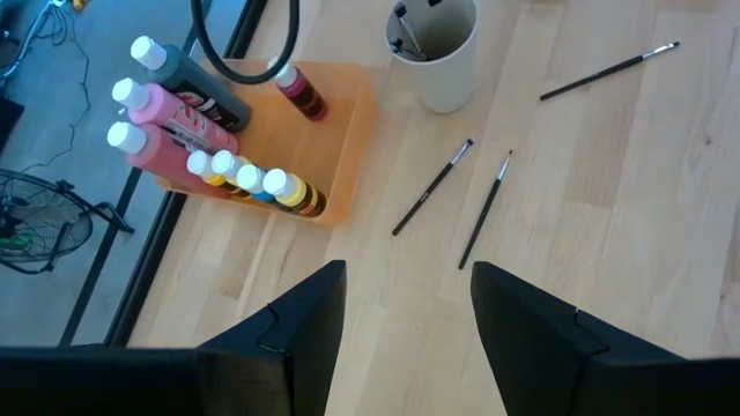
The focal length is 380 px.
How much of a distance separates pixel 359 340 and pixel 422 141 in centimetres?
24.0

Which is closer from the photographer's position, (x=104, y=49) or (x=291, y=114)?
(x=291, y=114)

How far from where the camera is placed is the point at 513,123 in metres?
0.417

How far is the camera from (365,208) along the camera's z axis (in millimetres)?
447

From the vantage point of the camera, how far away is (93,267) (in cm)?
175.3

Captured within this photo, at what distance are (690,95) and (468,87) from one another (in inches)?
8.51

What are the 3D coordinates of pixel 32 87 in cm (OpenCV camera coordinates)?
(-208.0, -76.1, 226.2)

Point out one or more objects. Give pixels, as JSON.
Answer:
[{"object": "tray", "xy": [335, 139]}]

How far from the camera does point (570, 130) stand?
39.6cm

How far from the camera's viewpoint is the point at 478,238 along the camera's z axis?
0.399 metres

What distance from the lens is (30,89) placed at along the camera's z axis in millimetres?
2263

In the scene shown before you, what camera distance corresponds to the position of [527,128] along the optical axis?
41.1 cm

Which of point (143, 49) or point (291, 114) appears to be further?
point (291, 114)

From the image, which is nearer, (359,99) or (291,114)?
(359,99)

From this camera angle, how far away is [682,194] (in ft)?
1.148

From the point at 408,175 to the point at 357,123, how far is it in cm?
8.4

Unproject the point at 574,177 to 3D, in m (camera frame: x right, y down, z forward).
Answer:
(0.207, -0.035, 0.383)
